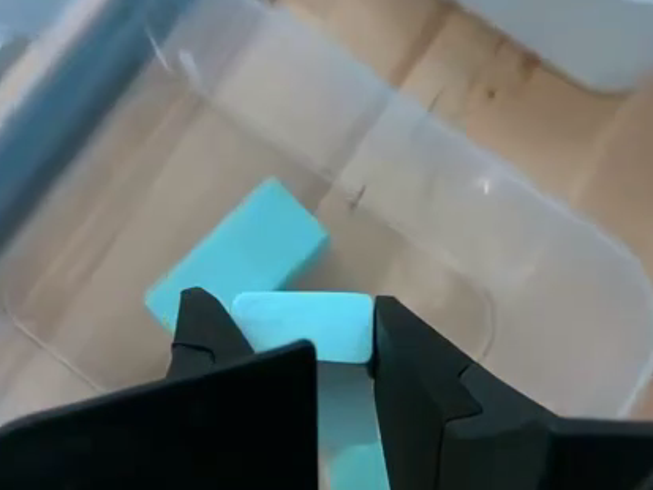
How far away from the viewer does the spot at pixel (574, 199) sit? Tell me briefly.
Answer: The range from the camera to the spot at pixel (574, 199) is 21.4cm.
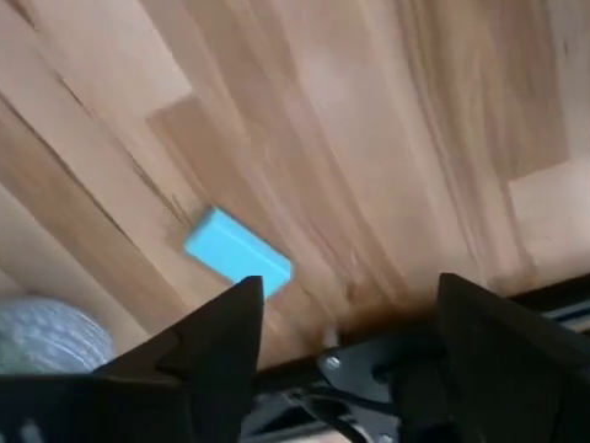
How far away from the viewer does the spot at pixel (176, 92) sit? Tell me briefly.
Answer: The range from the camera to the spot at pixel (176, 92) is 20.3cm.
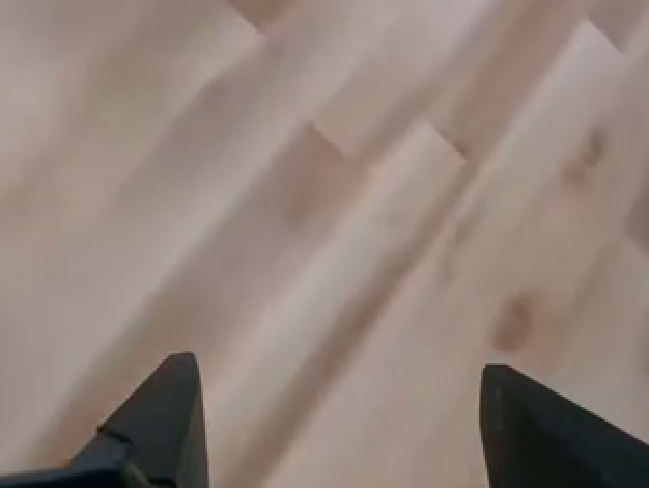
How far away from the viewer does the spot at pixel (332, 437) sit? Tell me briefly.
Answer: The range from the camera to the spot at pixel (332, 437) is 30.3cm.
